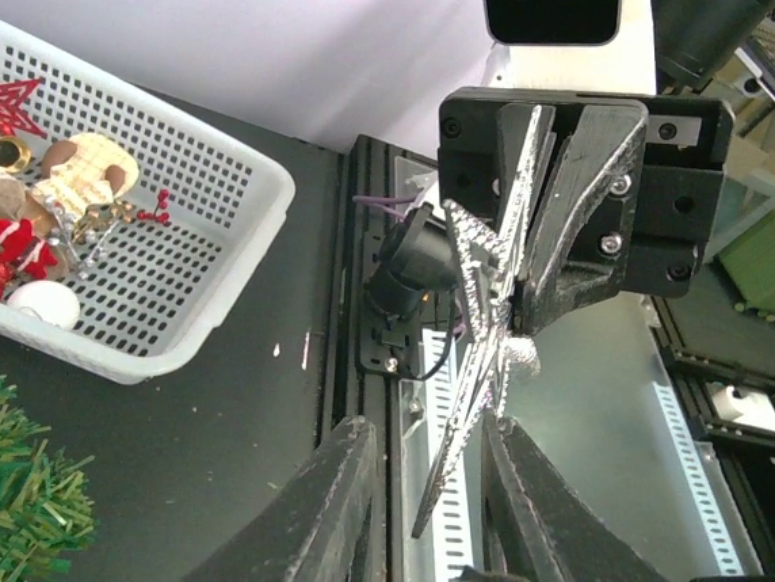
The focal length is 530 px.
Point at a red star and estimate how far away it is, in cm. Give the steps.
Position in the image: (10, 94)
Endpoints: (19, 82), (19, 129)
Size in pixels = 129 - 82 = 47 px
Real size ≈ 4.5 cm
Distance = focal length * real size / size in pixels = 530 * 4.5 / 47 = 50.7 cm
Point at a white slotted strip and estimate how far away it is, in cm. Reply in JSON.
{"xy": [451, 528], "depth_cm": 49.4}
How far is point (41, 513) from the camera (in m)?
0.21
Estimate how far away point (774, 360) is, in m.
2.62
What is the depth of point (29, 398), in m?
0.41
